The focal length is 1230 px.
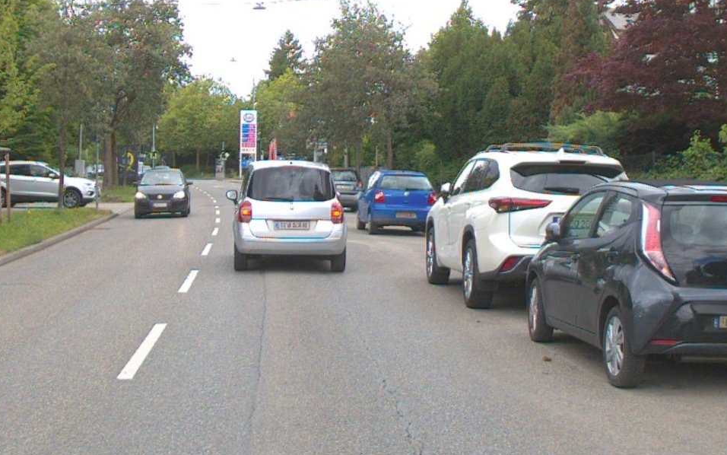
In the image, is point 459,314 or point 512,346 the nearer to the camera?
point 512,346

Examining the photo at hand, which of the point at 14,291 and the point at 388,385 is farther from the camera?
the point at 14,291

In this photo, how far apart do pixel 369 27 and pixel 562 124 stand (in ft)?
33.0

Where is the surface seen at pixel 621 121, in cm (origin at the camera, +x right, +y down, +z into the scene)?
(617, -242, 2948)

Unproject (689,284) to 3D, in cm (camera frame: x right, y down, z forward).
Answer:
(231, 38, 880)

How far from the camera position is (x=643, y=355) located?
8.83 meters

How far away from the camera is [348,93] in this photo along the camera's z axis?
5407 cm

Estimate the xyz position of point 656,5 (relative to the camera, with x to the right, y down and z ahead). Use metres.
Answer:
(6.51, -4.70, 27.30)

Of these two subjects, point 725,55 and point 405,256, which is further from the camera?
point 725,55

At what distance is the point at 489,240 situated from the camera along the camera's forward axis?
1336cm

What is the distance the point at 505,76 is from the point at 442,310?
31.5 metres

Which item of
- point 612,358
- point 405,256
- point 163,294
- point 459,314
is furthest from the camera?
point 405,256

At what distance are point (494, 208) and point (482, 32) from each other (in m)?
37.3

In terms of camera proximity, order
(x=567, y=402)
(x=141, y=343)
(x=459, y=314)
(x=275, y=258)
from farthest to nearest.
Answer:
1. (x=275, y=258)
2. (x=459, y=314)
3. (x=141, y=343)
4. (x=567, y=402)

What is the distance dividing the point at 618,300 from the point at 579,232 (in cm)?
135

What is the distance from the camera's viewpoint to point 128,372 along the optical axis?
9.46 m

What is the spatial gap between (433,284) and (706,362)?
8.03 m

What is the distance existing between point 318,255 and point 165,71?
48693 millimetres

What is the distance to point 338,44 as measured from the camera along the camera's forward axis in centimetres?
4541

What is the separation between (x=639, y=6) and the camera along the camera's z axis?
28633 millimetres

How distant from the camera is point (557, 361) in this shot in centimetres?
1022

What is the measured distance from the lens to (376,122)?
158 feet

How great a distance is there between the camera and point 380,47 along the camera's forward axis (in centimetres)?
4456
